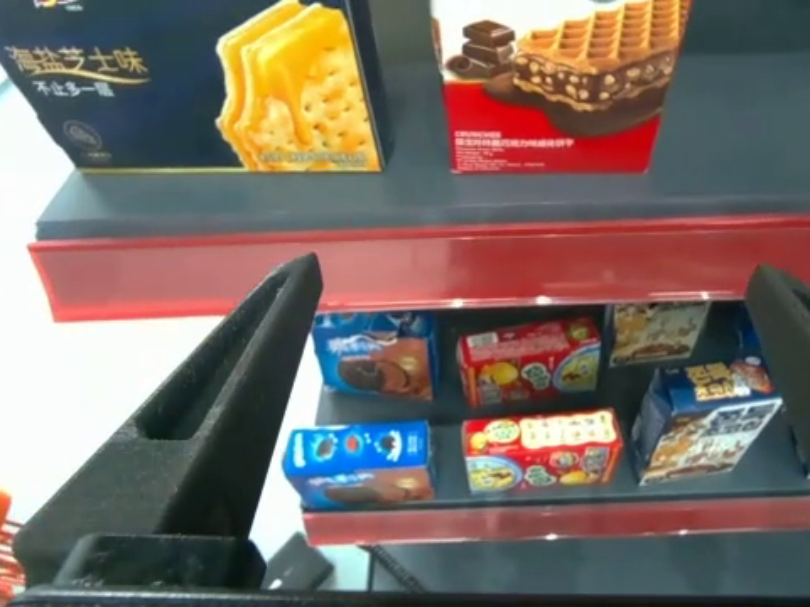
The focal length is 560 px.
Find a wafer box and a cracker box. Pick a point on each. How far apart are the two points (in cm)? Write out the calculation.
Wafer box: pixel (557, 85), depth ≈ 23.0 cm
Cracker box: pixel (203, 85), depth ≈ 23.7 cm
Gap across the image ≈ 15.2 cm
Depth gap = 23.7 - 23.0 = 0.7 cm
Distance = sqrt(gap across the image^2 + depth gap^2) = sqrt(15.2^2 + 0.7^2) = 15.2 cm
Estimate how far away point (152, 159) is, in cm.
26.9
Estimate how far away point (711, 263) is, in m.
0.27
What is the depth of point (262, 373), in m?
0.10
